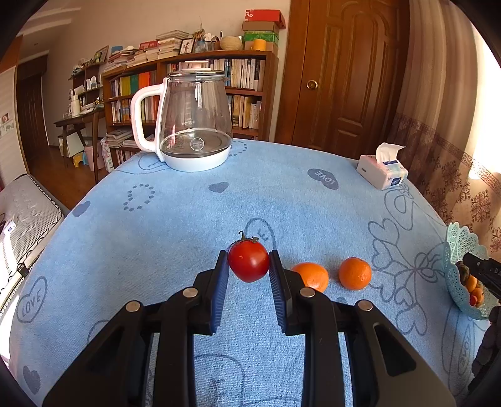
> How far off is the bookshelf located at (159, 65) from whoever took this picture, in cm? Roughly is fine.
100 centimetres
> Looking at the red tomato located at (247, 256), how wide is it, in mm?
26 millimetres
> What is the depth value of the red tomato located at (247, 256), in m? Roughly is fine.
0.11 metres
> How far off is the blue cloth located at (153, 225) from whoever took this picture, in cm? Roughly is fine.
23 centimetres
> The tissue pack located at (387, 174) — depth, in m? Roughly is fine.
0.34 metres
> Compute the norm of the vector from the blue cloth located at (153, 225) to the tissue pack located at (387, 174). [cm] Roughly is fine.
45 centimetres
